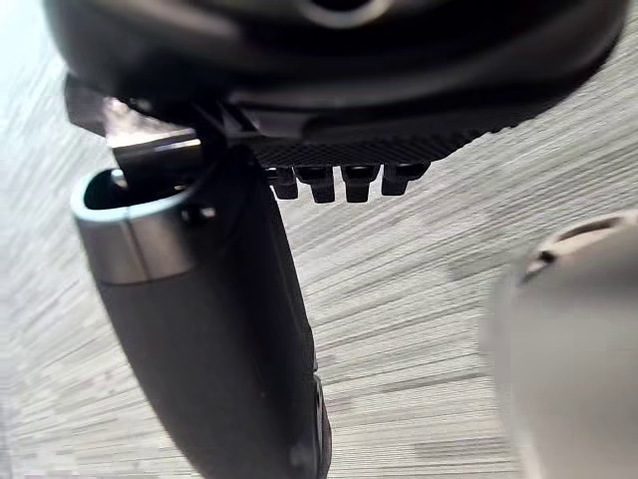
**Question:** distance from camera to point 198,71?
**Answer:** approximately 4.4 cm

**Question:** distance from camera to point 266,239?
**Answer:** approximately 5.9 cm

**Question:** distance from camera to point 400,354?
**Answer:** approximately 63.0 cm

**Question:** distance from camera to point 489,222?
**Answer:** approximately 53.3 cm

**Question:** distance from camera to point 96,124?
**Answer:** approximately 5.2 cm

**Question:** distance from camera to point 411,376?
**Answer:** approximately 61.9 cm

